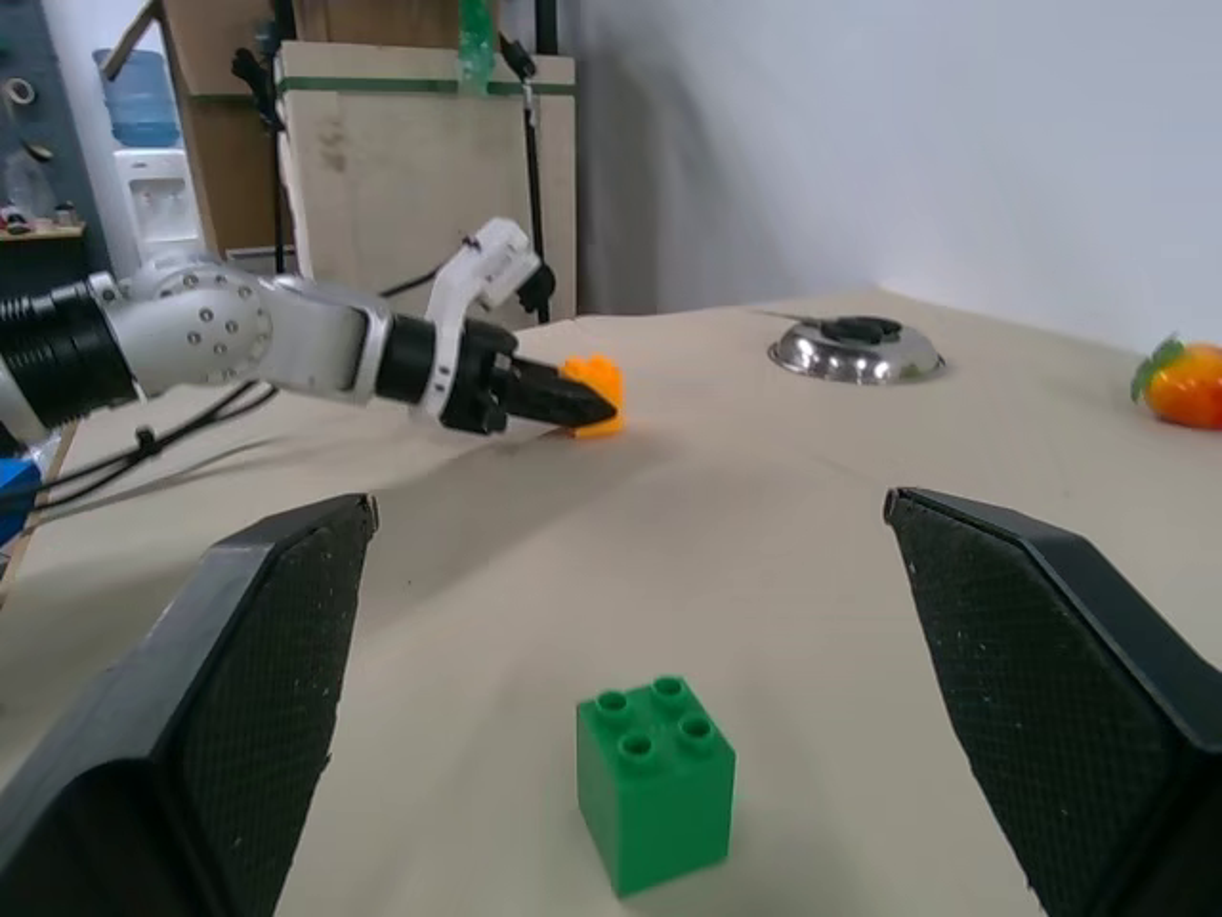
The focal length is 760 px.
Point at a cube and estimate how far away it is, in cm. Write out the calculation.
Pixel: (655, 759)
Endpoints: (625, 692), (691, 872)
Size in the image = sqrt((691 - 625)**2 + (872 - 692)**2) = 192 px
Real size ~ 5.1 cm
Depth = focal length * real size / size in the image = 760 * 5.1 / 192 = 20.2 cm
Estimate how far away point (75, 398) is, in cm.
33.3
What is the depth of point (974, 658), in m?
0.083
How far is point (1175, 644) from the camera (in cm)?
6.4
